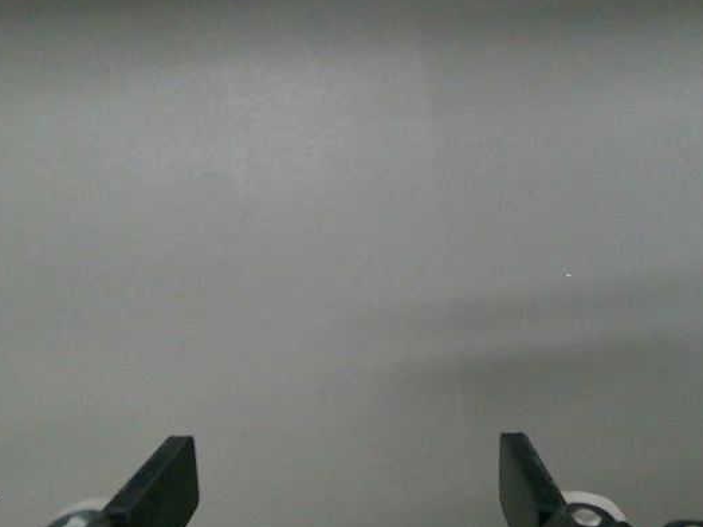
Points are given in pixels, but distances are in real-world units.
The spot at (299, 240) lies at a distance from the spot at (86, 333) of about 10.5in.
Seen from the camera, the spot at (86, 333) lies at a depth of 23.8in.
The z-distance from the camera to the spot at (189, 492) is 5.9in.
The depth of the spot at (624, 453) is 23.3in.
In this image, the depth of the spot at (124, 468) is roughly 24.6in.
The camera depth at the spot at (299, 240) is 22.8in.
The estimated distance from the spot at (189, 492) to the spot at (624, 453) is 23.5in.
